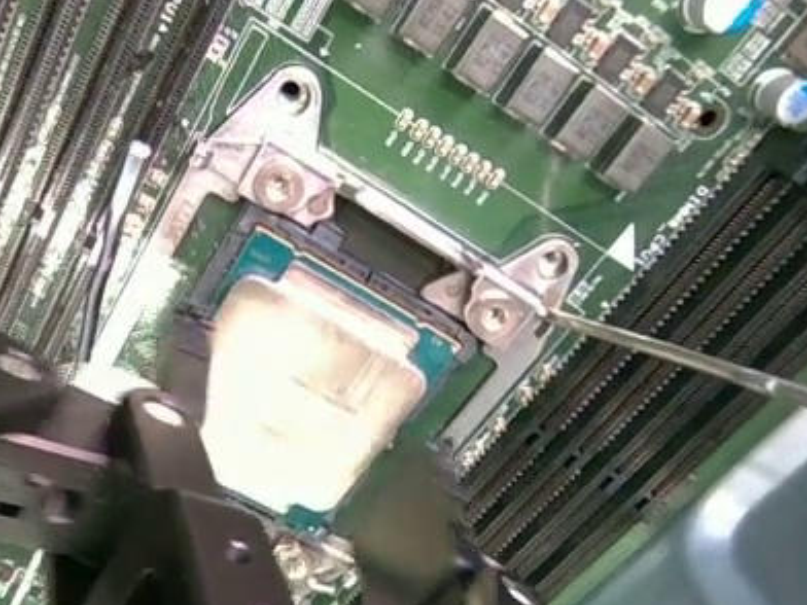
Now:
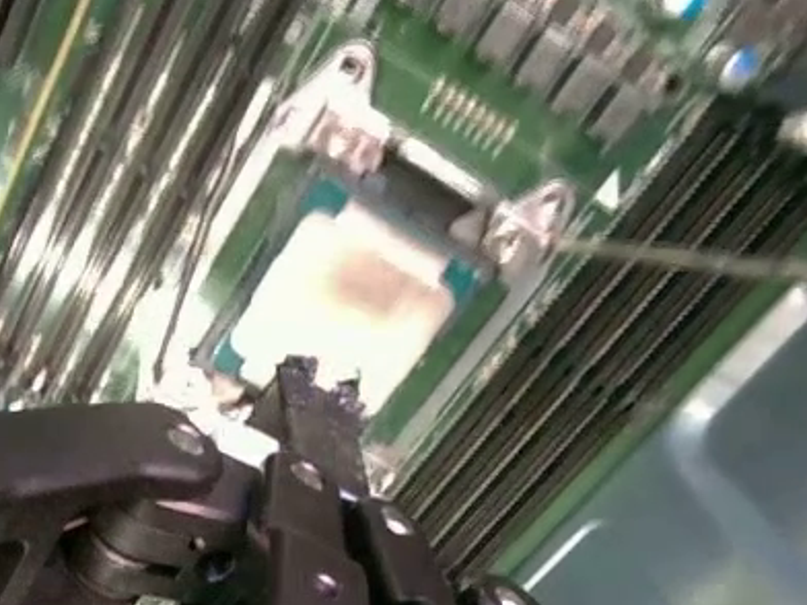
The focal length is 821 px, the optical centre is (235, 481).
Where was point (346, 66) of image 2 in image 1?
[287, 92]
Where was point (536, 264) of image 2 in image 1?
[530, 336]
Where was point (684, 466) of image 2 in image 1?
[702, 570]
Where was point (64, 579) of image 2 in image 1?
on the gripper
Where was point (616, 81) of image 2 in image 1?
[636, 112]
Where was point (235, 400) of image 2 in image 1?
hidden
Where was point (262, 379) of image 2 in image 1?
hidden
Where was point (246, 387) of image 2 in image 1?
hidden
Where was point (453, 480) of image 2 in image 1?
hidden
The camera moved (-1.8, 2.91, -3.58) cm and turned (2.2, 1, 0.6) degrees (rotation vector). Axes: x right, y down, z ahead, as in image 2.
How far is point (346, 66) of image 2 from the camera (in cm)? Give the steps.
Same point in image 1: (287, 92)
Lens distortion: small
Corrected for the turn = (287, 92) rotated by (-2.2, -1, -0.6) degrees = (268, 130)
Disparity in x = 268 - 346 = -78 px
Pixels from centre = 268 - 235 = 33 px
Depth = (focal length · move right - pixels from centre · move ahead) / disparity = (821 · (-1.8) - 33 · (-3.58)) / (-78) = (-1477.8 - (-118.14)) / (-78) = -1359.66 / (-78) = 17.4 cm
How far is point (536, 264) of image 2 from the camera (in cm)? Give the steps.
Same point in image 1: (530, 336)
Lens distortion: small
Corrected for the turn = (530, 336) rotated by (-2.2, -1, -0.6) degrees = (511, 366)
Disparity in y = 366 - 264 = 102 px
Pixels from centre = 366 - 481 = -115 px
Depth = (focal length · move down - pixels from centre · move ahead) / disparity = (821 · 2.91 - (-115) · (-3.58)) / 102 = (2389.11 - 411.7) / 102 = 1977.41 / 102 = 19.4 cm
